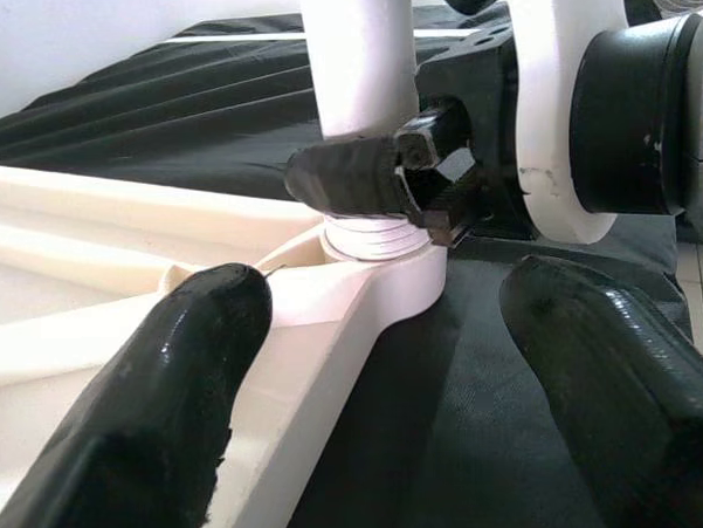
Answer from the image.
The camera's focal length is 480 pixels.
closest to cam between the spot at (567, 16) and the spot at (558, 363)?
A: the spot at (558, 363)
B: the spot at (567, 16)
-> A
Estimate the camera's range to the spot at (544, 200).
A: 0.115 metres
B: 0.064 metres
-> A
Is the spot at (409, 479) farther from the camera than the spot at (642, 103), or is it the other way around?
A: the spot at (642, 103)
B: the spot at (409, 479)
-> B
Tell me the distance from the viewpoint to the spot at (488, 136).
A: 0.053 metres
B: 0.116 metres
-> B
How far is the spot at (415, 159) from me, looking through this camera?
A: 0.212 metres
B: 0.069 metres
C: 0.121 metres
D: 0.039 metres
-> C
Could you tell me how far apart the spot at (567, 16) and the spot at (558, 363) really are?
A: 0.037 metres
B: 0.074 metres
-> B
